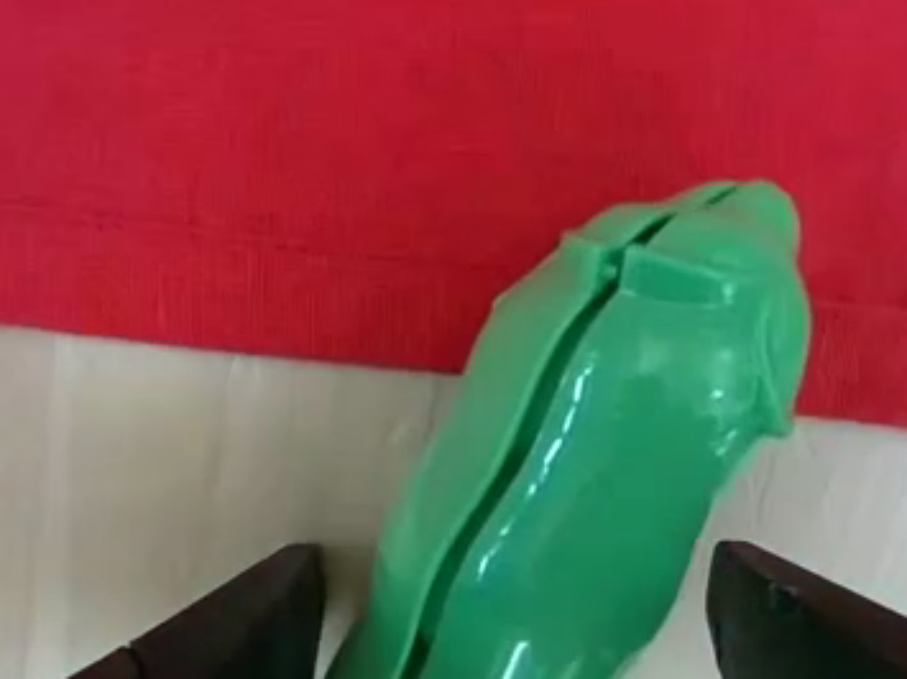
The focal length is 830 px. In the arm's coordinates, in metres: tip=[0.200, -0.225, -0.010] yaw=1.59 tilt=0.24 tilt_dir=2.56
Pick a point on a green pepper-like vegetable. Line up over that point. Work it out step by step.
Green pepper-like vegetable: at (576, 519)
Going straight down, the gripper lands at: (491, 578)
Error right in the picture ≈ 0.002 m
Error up in the picture ≈ 0.015 m
Picture right, in the arm's axes = (cos(yaw), sin(yaw)) = (cos(1.59), sin(1.59)) = (-0.019, 1.000)
Picture up, in the arm's axes = (-sin(yaw), cos(yaw)) = (-1.000, -0.019)
Move = error right * picture right + error up * picture up = 0.002 * (-0.019, 1.000) + 0.015 * (-1.000, -0.019) = (-0.015, 0.002) m
Target = tip + move = (0.200, -0.225) + (-0.015, 0.002) = (0.185, -0.223) m
Length of the move = sqrt((-0.015)^2 + 0.002^2) = 0.015 m
Already lined up (within 0.02 m)? 0.015 < 0.02, so yes
